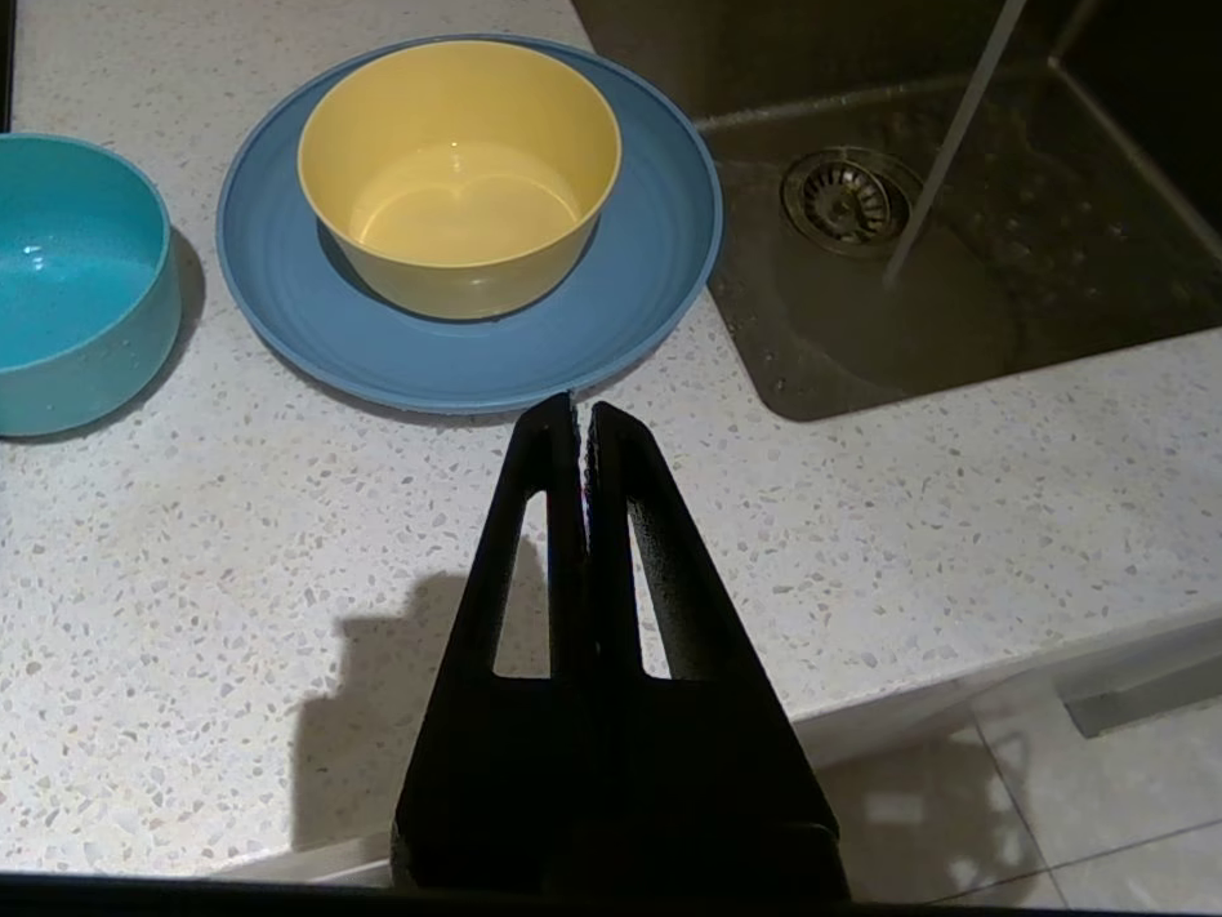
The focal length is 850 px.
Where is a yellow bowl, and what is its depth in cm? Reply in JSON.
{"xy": [458, 164], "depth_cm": 38.1}
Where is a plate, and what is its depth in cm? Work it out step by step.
Pixel: (418, 364)
Edges: (217, 224), (721, 224)
Apparent span = 721 − 217 = 504 px
Actual span ≈ 20.2 cm
Depth = focal length × actual span / apparent span = 850 × 20.2 / 504 = 34.1 cm
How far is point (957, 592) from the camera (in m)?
0.30
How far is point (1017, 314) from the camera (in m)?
0.60
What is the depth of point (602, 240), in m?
0.36
